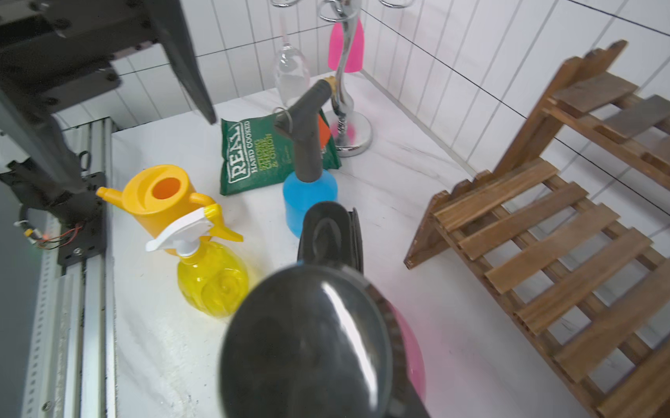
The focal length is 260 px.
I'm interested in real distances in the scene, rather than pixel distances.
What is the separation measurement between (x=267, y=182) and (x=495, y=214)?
0.41 metres

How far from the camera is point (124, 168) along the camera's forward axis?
0.58m

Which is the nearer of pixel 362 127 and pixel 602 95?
pixel 602 95

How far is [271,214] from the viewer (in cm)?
51.6

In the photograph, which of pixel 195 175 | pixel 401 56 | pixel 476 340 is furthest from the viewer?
pixel 401 56

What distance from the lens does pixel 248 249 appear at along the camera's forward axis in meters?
0.47

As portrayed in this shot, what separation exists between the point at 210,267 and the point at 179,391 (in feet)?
0.53

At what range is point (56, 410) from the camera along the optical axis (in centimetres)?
33.9

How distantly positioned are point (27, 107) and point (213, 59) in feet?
2.28

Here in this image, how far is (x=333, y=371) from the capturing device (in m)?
0.06

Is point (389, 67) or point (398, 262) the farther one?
point (389, 67)

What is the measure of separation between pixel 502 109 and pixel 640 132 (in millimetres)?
305

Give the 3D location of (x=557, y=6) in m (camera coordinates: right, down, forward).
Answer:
(0.336, -0.286, 0.395)

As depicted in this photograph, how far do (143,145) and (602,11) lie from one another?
88.0 cm

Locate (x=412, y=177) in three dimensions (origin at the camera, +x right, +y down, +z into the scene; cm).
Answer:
(16.9, -6.5, 57.8)

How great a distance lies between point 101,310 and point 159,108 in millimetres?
532

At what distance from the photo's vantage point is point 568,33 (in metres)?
0.40

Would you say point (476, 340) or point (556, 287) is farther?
point (476, 340)

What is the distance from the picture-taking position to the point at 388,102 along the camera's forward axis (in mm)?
741

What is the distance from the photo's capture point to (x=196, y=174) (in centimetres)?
57.3

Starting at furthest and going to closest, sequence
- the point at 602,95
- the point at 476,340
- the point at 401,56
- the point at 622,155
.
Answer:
the point at 401,56 > the point at 476,340 > the point at 602,95 > the point at 622,155

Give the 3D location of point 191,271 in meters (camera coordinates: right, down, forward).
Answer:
(-0.182, 0.074, 0.331)

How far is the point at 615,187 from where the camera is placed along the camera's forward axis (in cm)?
40.6
